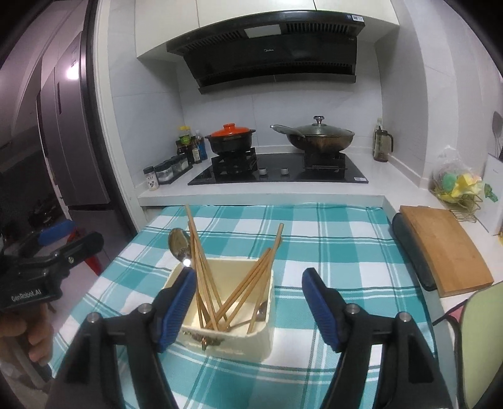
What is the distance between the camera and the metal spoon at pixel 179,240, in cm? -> Approx. 28.8 cm.
